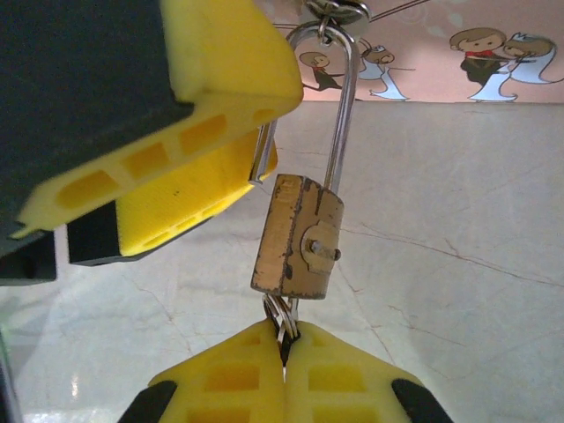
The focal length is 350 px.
The pink box at (429,50) is the goal: which vertical direction on screen gets the padlock at (298,250) there?

up

Name the horizontal side of the pink box at (429,50), as seen in the picture, where the gripper is.

left

To get to the pink box at (429,50), must the padlock at (298,250) move right or left in the picture?

right

Does the gripper overshoot the pink box at (429,50) with its fingertips when it advances 2.6 in in its pointing direction?

yes

